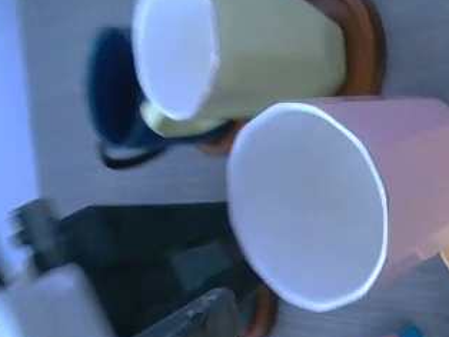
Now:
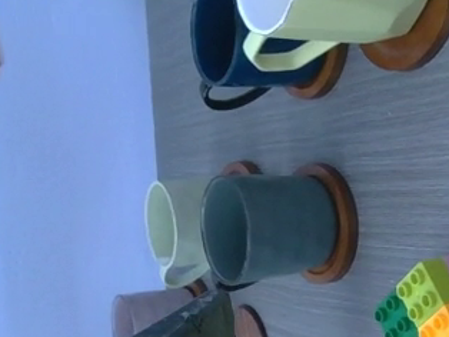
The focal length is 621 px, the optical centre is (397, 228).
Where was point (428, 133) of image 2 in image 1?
hidden
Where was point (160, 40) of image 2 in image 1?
[42, 73]
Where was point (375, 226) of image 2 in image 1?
hidden
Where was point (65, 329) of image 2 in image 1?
out of view
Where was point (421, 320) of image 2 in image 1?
out of view
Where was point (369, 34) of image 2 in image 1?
hidden
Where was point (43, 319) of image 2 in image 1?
out of view
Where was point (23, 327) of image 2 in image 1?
out of view
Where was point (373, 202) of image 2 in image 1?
hidden
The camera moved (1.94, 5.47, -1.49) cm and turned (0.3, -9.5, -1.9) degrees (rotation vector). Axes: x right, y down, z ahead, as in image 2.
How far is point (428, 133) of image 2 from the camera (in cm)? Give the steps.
In image 1: hidden, so can't triangulate
Depth by eye ≈ 45.1 cm
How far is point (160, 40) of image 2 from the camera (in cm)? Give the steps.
In image 1: (42, 73)
Lens distortion: too large to triangulate
Depth by eye ≈ 82.9 cm
